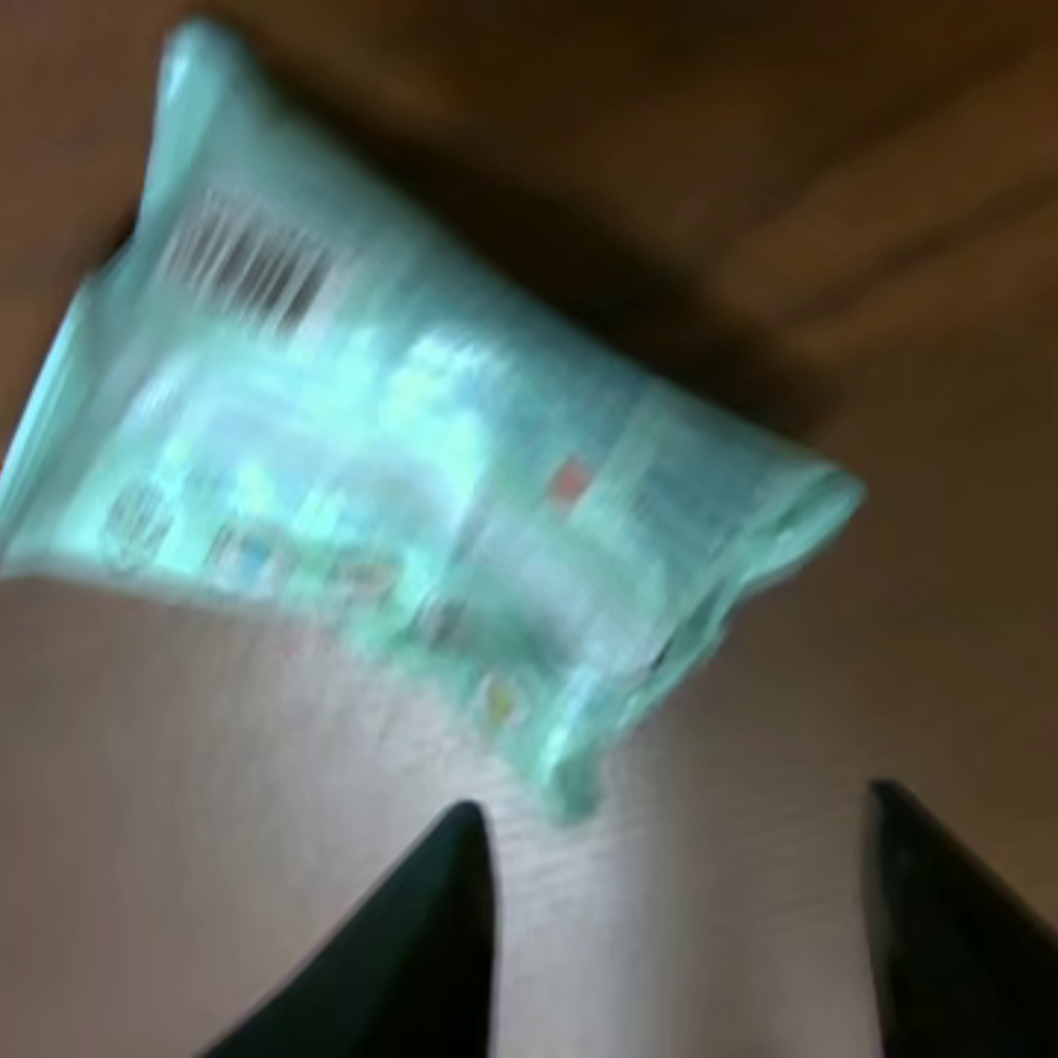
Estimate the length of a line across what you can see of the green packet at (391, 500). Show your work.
Physical size ~ 11.3 cm
Endpoints: (86, 283), (662, 694)
Size in the image = sqrt((662 - 86)**2 + (694 - 283)**2) = 708 px
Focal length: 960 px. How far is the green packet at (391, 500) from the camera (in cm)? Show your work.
Depth = focal length * physical size / size in the image = 960 * 11.3 / 708 = 15.3 cm
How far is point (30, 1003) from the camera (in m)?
0.208
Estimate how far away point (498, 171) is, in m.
0.163
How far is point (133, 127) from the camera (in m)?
0.152
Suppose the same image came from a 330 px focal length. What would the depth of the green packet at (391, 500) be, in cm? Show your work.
Depth = focal length * physical size / size in the image = 330 * 11.3 / 708 = 5.3 cm
